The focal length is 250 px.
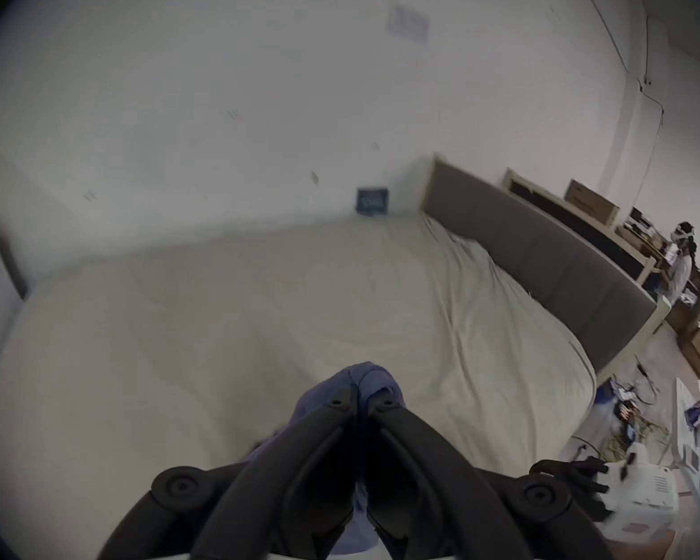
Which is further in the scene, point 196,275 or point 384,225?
point 384,225

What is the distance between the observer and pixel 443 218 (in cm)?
112.8

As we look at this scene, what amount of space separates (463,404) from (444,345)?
16.2cm

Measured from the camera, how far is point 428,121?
107.0 cm

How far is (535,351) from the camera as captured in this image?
1.951 feet

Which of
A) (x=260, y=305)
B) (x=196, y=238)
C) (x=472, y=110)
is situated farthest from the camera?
(x=472, y=110)

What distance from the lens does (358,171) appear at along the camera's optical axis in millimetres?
1111

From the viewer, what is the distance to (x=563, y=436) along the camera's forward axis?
402mm

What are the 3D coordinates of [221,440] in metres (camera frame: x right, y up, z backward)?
(-0.239, -0.292, -0.366)

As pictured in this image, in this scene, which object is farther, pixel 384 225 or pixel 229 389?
pixel 384 225

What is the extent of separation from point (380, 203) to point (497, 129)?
96.8 centimetres

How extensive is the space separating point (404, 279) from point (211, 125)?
2.942 feet

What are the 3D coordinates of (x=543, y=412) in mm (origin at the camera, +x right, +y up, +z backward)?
(481, -336, -454)

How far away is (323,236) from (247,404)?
0.695 m

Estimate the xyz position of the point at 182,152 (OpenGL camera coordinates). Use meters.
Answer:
(-0.631, 0.472, -0.741)

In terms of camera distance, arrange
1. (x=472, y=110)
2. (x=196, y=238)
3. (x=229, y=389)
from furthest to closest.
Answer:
(x=472, y=110) → (x=196, y=238) → (x=229, y=389)

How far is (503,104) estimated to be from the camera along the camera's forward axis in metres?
1.140

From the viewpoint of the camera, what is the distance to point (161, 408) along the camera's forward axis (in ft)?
1.244

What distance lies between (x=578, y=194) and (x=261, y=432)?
3.513m

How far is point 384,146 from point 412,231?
43.4 cm

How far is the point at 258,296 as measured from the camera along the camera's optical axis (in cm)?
67.6

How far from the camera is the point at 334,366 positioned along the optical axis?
0.532 meters

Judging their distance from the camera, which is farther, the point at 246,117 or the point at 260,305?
the point at 246,117
